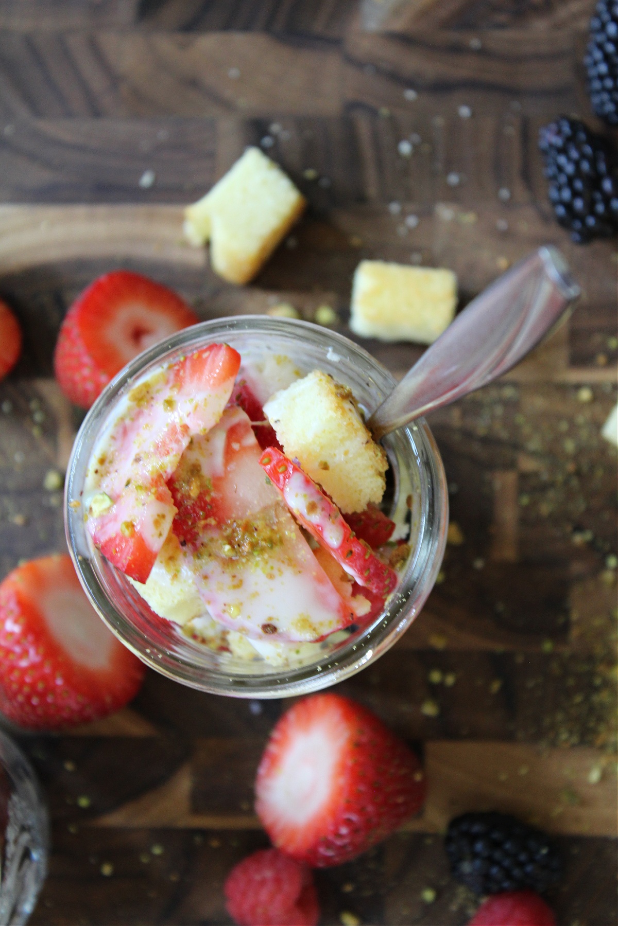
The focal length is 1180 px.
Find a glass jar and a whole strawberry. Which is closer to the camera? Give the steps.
Glass jar: at (404, 488), depth ≈ 25.2 cm
Whole strawberry: at (333, 781), depth ≈ 28.2 cm
Depths: 25.2 < 28.2
Closer: glass jar
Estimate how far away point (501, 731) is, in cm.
30.0
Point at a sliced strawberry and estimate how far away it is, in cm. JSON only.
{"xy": [154, 453], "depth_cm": 23.0}
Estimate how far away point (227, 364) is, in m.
0.227
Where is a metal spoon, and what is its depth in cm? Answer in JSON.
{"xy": [484, 338], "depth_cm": 19.1}
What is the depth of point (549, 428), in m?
0.300
